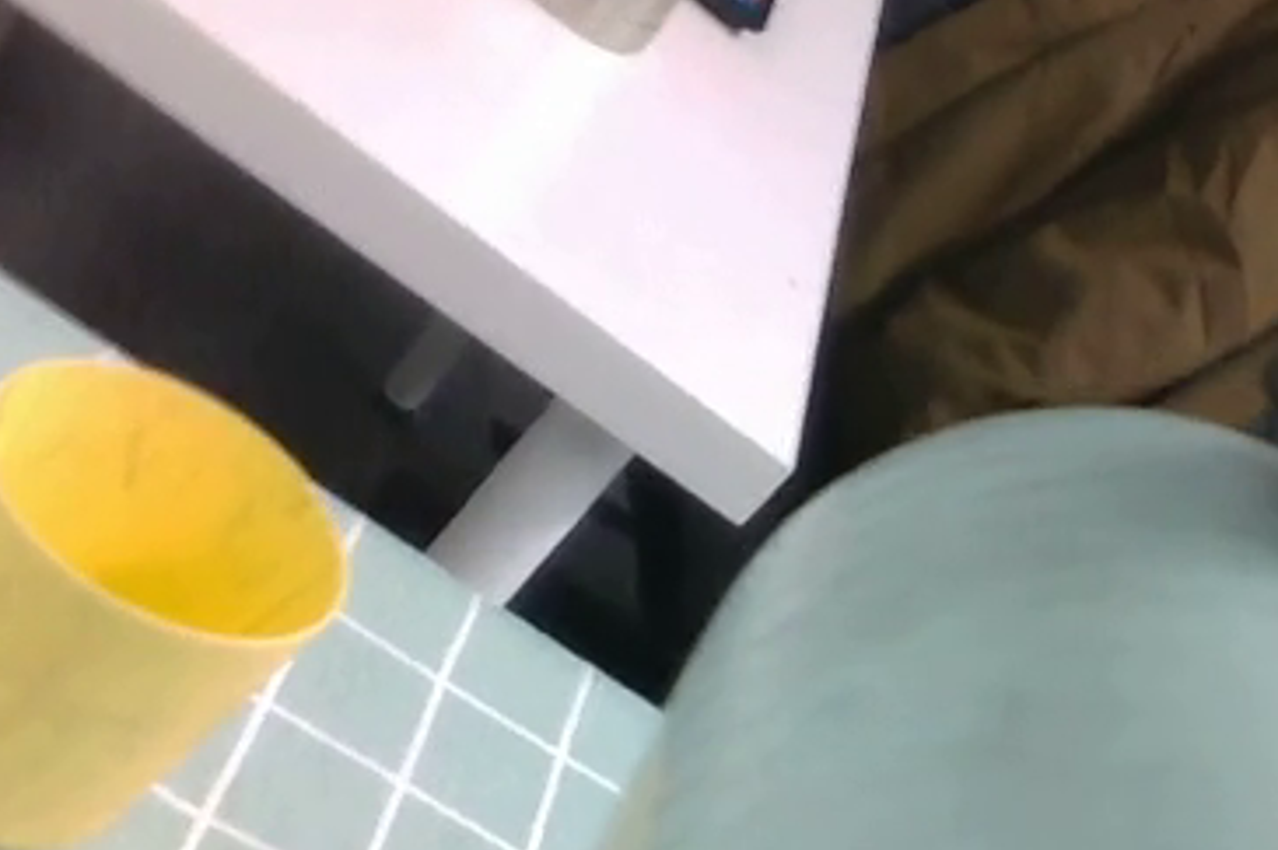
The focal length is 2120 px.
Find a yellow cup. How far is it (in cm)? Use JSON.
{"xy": [89, 610], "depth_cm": 39.2}
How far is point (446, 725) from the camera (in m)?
0.570
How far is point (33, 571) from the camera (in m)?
0.390
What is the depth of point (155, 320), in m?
1.797
